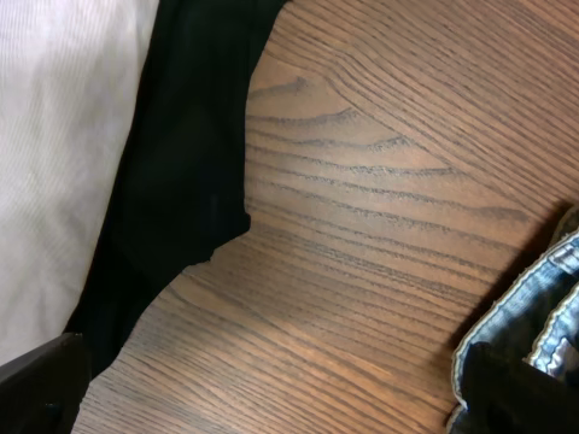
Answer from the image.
- less depth (the beige shorts @ (0,181) vs the black garment @ (181,181)): the beige shorts
- camera depth of point (463,71): 21 cm
- range to point (45,101): 15 cm
- line length the black garment @ (181,181) to point (518,191): 18 cm
- point (340,142) camera distance: 21 cm
- point (518,191) distance to camera: 22 cm
- farther of point (135,57) and point (174,228): point (174,228)
